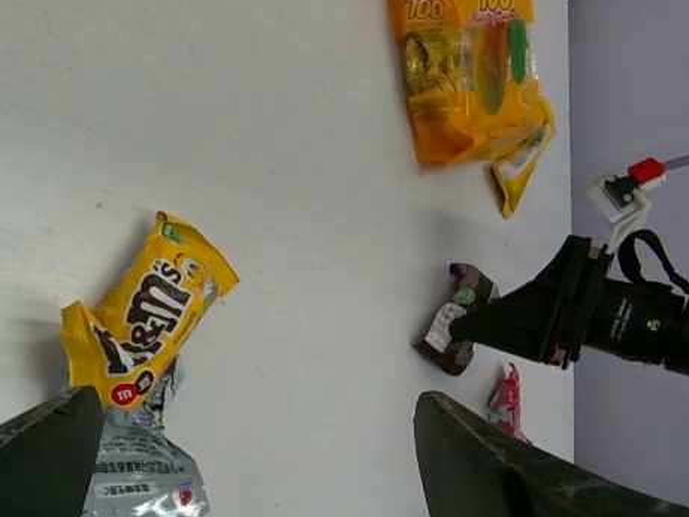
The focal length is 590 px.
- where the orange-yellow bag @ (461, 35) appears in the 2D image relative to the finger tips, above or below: Above.
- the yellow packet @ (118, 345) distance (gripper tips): 0.132 m.
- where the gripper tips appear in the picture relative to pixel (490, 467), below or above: Above.
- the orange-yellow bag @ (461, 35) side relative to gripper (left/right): Right.
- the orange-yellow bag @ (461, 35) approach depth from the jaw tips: 0.402 m.
